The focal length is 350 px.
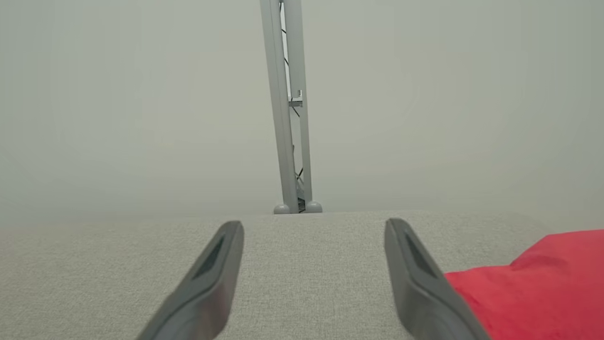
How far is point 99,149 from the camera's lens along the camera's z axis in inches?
31.68

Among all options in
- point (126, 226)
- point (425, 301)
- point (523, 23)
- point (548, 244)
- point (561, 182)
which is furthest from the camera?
point (561, 182)

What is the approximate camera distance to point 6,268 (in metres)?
0.447

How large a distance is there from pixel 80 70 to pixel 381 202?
0.713m

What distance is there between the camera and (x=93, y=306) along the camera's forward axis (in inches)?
14.10

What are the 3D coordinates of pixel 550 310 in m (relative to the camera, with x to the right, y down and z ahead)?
(0.185, 0.104, 0.245)

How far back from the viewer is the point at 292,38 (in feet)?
2.368

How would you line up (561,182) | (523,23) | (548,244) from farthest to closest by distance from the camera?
1. (561,182)
2. (523,23)
3. (548,244)

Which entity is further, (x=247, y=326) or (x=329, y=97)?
(x=329, y=97)

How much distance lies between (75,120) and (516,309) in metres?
0.874

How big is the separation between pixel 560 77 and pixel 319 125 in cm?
49.6

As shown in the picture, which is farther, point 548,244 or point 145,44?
point 145,44

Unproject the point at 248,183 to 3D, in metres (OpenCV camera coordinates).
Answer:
(-0.126, 0.032, 0.829)

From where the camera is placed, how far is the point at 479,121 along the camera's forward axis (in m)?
0.744

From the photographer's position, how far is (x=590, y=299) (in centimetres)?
24.3

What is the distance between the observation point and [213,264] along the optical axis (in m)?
0.091

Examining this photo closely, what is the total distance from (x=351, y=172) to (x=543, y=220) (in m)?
0.479

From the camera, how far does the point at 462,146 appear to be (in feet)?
2.515

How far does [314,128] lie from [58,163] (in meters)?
0.595

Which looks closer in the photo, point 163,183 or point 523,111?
point 523,111

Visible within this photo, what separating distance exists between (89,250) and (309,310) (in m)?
0.329

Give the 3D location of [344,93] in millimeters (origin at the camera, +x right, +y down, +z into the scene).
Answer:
(90, -160, 749)

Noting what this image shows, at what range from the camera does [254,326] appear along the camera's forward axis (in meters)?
0.317
